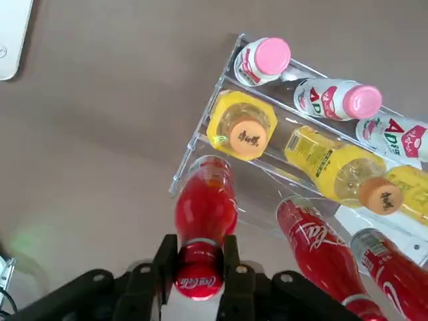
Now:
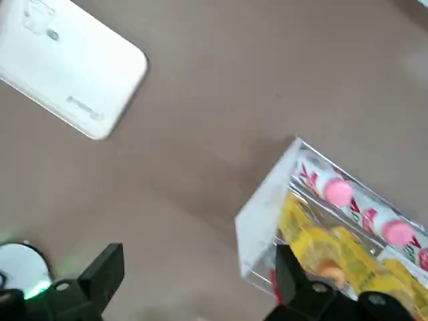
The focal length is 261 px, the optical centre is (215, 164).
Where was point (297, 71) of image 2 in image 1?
out of view
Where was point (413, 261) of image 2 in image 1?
[397, 152]
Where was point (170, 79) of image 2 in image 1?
out of view
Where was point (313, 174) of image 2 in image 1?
[247, 51]
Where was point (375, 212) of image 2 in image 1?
[334, 88]
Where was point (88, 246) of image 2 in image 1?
[33, 211]
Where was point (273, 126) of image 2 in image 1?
[207, 26]
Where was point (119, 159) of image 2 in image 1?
[39, 102]
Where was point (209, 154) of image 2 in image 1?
[140, 75]
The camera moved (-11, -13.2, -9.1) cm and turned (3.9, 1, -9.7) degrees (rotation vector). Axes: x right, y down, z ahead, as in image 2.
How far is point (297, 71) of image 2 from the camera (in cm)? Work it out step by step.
Same point in image 1: out of view, so can't triangulate
Estimated depth: about 54.2 cm
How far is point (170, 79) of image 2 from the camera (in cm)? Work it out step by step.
Same point in image 1: out of view, so can't triangulate
Estimated depth: about 55.4 cm
